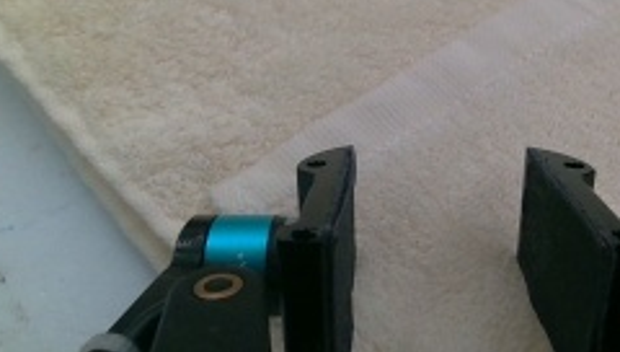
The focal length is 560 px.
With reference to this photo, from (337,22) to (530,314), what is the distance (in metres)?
0.095

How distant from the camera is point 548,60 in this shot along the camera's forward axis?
144 millimetres

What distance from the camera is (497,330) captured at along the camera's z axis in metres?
0.095

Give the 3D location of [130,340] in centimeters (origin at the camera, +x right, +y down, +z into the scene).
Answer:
(-2.1, 1.9, 6.9)

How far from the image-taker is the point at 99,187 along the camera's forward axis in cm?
12.4

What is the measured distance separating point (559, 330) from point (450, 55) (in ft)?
0.276

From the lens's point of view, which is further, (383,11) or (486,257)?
(383,11)

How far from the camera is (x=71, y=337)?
0.408 ft

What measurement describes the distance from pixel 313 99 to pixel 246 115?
0.054 feet

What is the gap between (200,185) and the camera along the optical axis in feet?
0.380

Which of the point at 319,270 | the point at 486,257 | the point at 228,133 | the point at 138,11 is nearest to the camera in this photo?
the point at 319,270

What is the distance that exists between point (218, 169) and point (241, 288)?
0.175 ft

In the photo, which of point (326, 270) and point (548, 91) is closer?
point (326, 270)

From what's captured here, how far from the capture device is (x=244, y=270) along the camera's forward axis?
0.074 metres

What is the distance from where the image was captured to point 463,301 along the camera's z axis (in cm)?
9.8

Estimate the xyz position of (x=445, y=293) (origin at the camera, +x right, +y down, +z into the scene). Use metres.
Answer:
(0.025, 0.021, 0.099)

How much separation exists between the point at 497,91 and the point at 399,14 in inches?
1.52

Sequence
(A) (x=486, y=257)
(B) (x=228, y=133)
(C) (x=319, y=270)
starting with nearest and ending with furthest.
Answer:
(C) (x=319, y=270) < (A) (x=486, y=257) < (B) (x=228, y=133)

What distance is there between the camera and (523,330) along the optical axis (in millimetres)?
95

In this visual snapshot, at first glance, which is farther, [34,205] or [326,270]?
[34,205]

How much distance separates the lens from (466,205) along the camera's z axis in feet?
0.375

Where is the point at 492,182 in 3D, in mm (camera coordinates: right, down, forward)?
(40, 1, 119)

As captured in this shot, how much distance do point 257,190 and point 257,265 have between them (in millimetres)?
36
